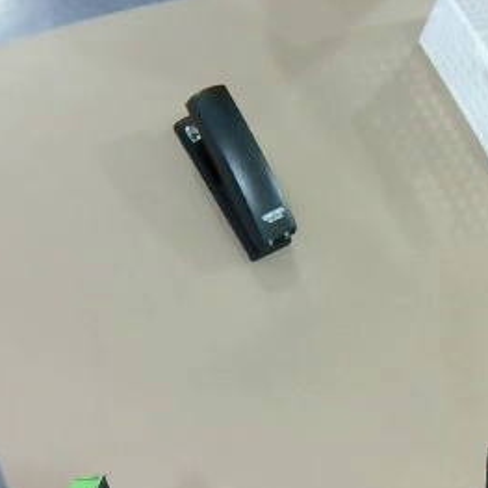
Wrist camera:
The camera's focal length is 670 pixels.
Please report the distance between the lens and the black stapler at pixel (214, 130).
0.44 m.
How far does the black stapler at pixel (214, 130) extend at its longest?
0.12 m.
